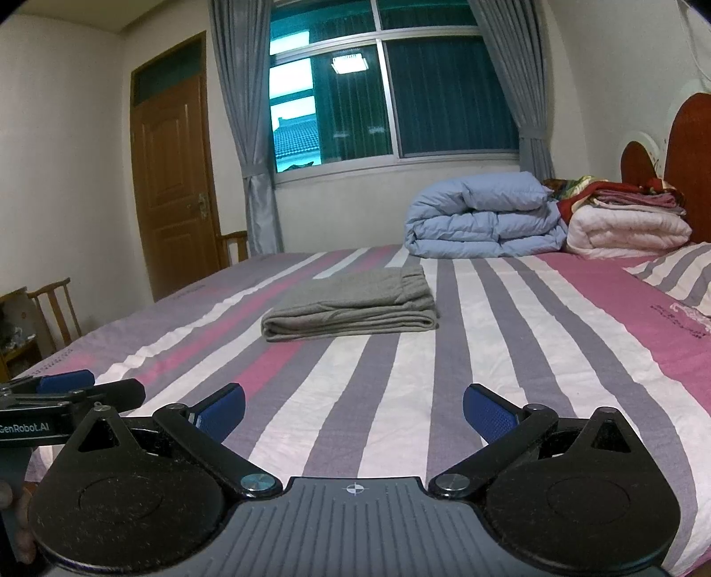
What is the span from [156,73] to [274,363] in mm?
2723

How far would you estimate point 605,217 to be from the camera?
772 millimetres

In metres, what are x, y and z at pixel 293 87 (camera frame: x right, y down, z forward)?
(-0.413, -1.436, 1.780)

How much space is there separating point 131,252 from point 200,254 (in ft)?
2.273

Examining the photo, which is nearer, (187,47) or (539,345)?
(539,345)

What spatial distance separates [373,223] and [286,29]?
1.550 m

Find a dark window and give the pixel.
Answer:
(391, 93)

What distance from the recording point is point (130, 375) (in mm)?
451

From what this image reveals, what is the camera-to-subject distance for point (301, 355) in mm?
463

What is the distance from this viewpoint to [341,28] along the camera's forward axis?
1.591 metres

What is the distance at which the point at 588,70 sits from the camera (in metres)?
1.152

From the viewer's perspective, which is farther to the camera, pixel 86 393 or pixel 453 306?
pixel 453 306

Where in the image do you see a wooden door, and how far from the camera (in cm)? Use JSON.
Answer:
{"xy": [170, 186], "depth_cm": 199.2}

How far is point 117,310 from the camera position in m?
2.006

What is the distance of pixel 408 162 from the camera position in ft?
5.869

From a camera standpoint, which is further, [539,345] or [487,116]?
[487,116]

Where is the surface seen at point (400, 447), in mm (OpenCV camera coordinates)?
(36, 116, 254)

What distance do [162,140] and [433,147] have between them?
1.911m

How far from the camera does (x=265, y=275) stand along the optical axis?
1120mm
